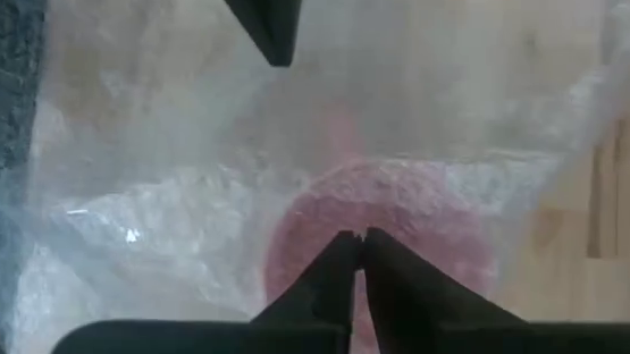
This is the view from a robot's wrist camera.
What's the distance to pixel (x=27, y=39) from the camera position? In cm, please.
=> 22.1
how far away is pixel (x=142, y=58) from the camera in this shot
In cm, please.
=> 22.6
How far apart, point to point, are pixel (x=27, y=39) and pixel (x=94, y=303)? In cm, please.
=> 16.3
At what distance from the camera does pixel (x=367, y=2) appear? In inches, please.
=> 9.2
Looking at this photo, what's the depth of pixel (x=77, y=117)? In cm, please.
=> 22.2
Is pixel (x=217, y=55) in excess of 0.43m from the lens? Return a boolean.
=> false
